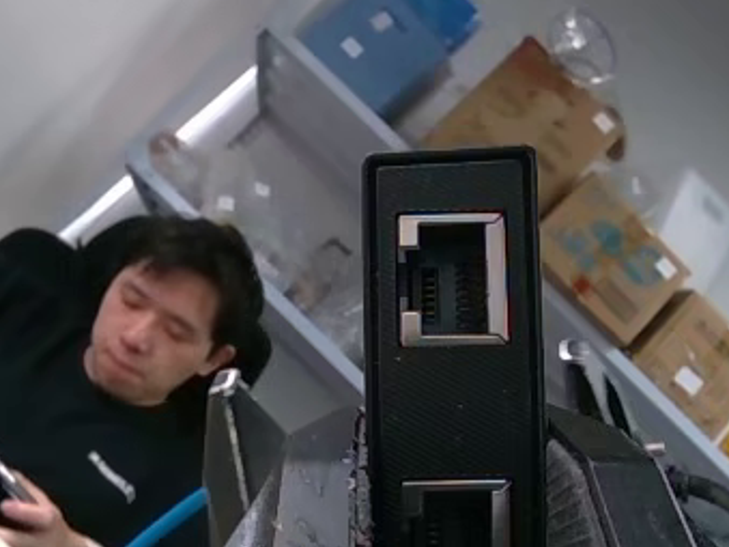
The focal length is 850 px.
larger camera distance the black shirt located at (89, 388) or the box located at (452, 416):
The black shirt
the spot at (160, 375) vs the spot at (310, 451) closest:
The spot at (310, 451)
farther from viewpoint the spot at (117, 242) vs the spot at (386, 304):
The spot at (117, 242)
Euclidean the black shirt located at (89, 388)–the spot at (117, 242):
194 mm
the spot at (112, 393) depth estimate:
1033 mm
the spot at (93, 248) z distance from camera:
1122 mm
the spot at (93, 328) observed depth:
1069 mm
